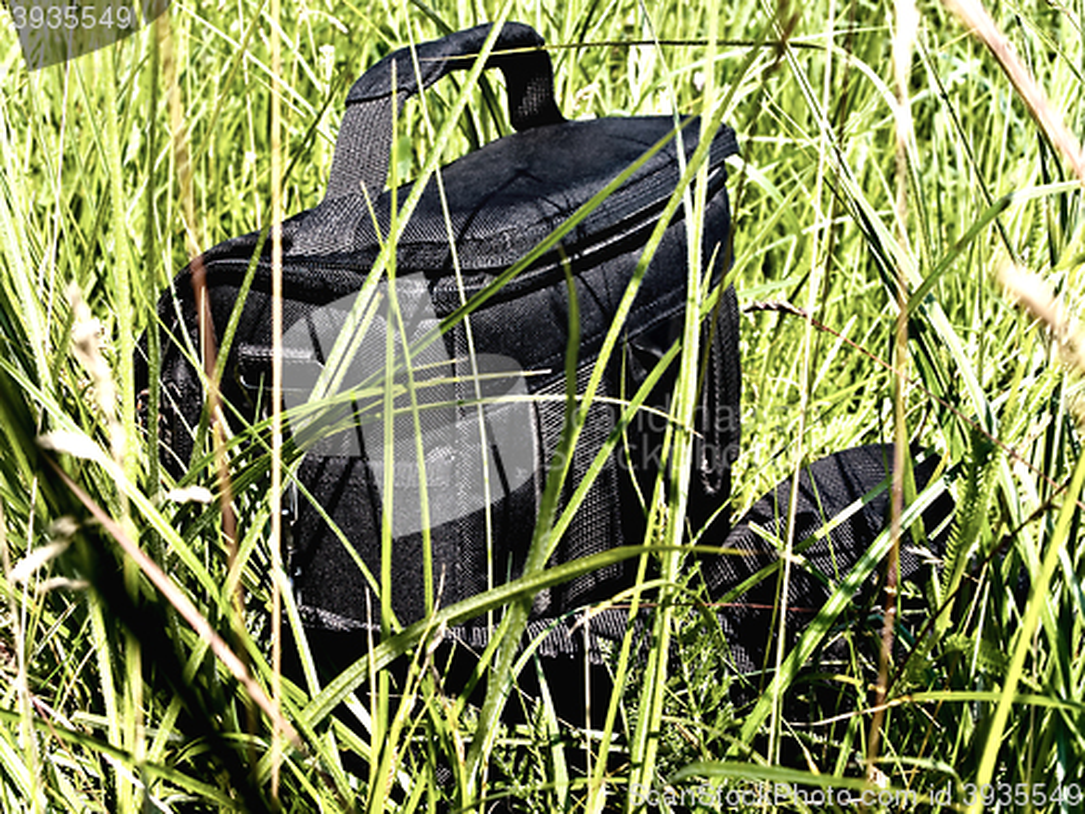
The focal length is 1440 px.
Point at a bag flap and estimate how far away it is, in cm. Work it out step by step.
Position in the image: (517, 196)
Opposite edges: (291, 252), (734, 144)
Apparent size = √((734 − 291)² + (252 − 144)²) = 456 px
Physical size ≈ 19.0 cm
Depth = focal length × physical size / apparent size = 1440 × 19.0 / 456 = 60.0 cm
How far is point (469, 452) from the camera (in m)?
0.564
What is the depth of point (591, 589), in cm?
62.5
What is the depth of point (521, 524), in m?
0.591
